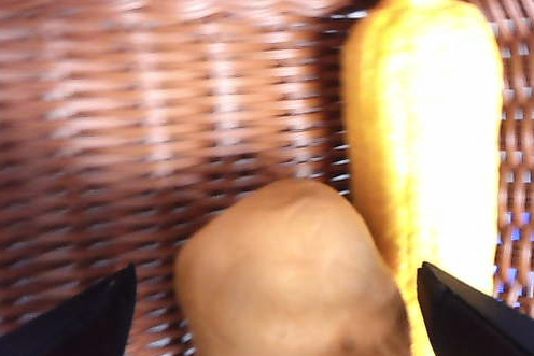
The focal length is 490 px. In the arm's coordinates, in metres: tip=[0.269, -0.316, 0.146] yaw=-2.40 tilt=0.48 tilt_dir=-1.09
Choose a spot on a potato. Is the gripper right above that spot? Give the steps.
Potato: at (292, 311)
Where the gripper would land: (278, 280)
Gap right in the image ~ 0.002 m
Gap up in the image ~ -0.006 m
Image right, in the arm's axes = (cos(yaw), sin(yaw)) = (cos(-2.40), sin(-2.40)) = (-0.737, -0.675)
Image up, in the arm's axes = (-sin(yaw), cos(yaw)) = (0.675, -0.737)
Move = gap right * image right + gap up * image up = 0.002 * (-0.737, -0.675) + (-0.006) * (0.675, -0.737) = (-0.006, 0.003) m
New position = tip + move = (0.269, -0.316) + (-0.006, 0.003) = (0.263, -0.313) m
Length of the move = sqrt((-0.006)**2 + 0.003**2) = 0.007 m
Lined up (within 0.02 m)? 0.007 < 0.02, so yes
